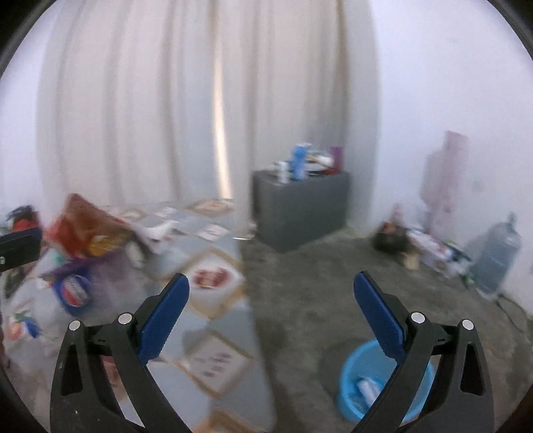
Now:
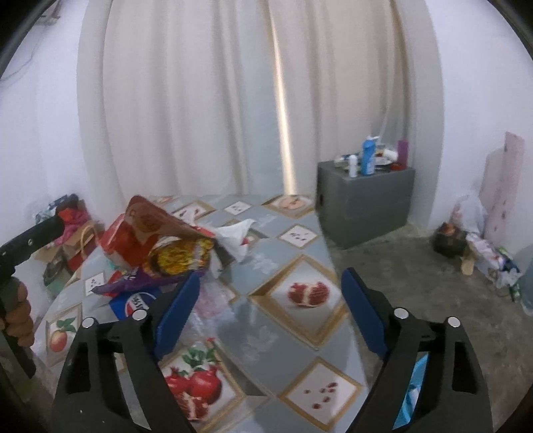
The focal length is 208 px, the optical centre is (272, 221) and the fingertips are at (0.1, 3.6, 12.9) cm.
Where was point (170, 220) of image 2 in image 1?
[100, 215]
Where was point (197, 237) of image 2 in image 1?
[120, 230]
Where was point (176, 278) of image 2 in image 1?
[100, 258]
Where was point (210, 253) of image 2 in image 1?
[130, 243]
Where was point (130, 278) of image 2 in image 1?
[66, 262]
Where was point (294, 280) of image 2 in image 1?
[201, 267]
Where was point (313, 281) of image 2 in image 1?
[218, 268]
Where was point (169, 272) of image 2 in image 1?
[94, 255]
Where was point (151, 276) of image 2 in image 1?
[80, 259]
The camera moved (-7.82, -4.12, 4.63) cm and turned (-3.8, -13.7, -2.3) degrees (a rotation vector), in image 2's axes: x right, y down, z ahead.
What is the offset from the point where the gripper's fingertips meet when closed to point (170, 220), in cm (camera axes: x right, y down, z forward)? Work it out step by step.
Match in image 1: (100, 215)
Lens distortion: too large to triangulate
Estimated depth ≈ 24.9 cm
Right of the camera ≈ -13.4 cm
Down from the camera ≈ -0.1 cm
From the fingertips = (right, down, depth) - fingertips = (-13.4, -0.1, 24.9) - (0.1, 3.6, 12.9) = (-13.5, -3.7, 12.0) cm
Between the fingers? no
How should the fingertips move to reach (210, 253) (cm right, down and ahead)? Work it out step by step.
Match in image 1: (130, 243)
Lens distortion: significant, but it mostly cancels in the depth
With the camera's turn undone = (130, 243) rotated by (3.8, 13.7, 2.3) degrees = (194, 223)
Shift in y = 223 - 253 = -30 px
Pixels from centre = 223 - 221 = 2 px
Depth = (focal length × move down - pixels from centre × move ahead) / shift = (208 × (-4.12) - 2 × 4.63) / (-30) = (-856.96 - 9.26) / (-30) = -866.22 / (-30) = 28.9 cm
Right of the camera ≈ -8.9 cm
Down from the camera ≈ 4.6 cm
From the fingertips = (right, down, depth) - fingertips = (-8.9, 4.6, 28.9) - (0.1, 3.6, 12.9) = (-9.0, 1.0, 16.0) cm
Between the fingers? no
